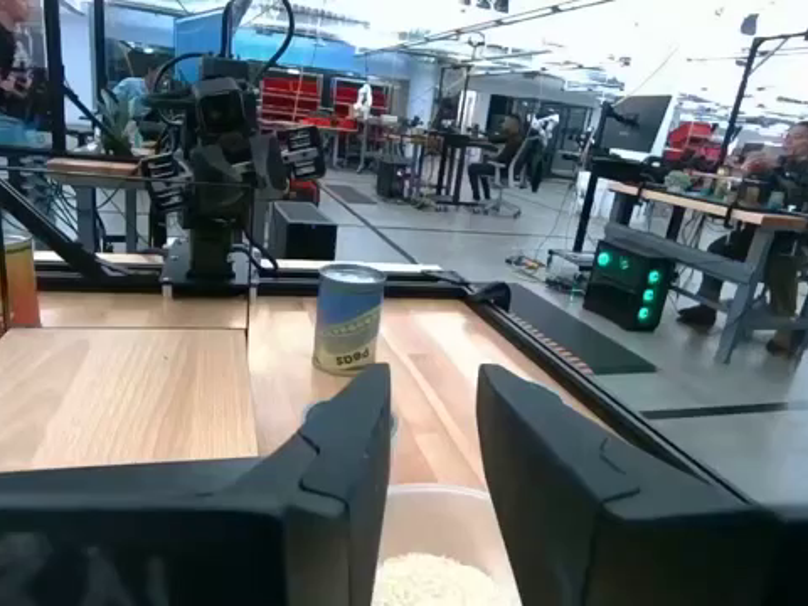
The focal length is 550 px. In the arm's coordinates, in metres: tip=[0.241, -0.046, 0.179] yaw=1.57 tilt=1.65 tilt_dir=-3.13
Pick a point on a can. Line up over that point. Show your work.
Can: at (352, 283)
Spot straight below the gripper: below the picture
Offset right in the picture ≈ -0.031 m
Offset up in the picture ≈ 0.412 m
Picture right, in the arm's axes = (cos(yaw), sin(yaw)) = (cos(1.57), sin(1.57)) = (0.001, 1.000)
Picture up, in the arm's axes = (-sin(yaw), cos(yaw)) = (-1.000, 0.001)
Move = offset right × picture right + offset up × picture up = -0.031 × (0.001, 1.000) + 0.412 × (-1.000, 0.001) = (-0.412, -0.031) m
Target = tip + move = (0.241, -0.046) + (-0.412, -0.031) = (-0.171, -0.077) m
Distance to move = √((-0.412)² + (-0.031)²) = 0.413 m
Lined up to begin with (within 0.02 m)? 0.413 ≥ 0.02, so no
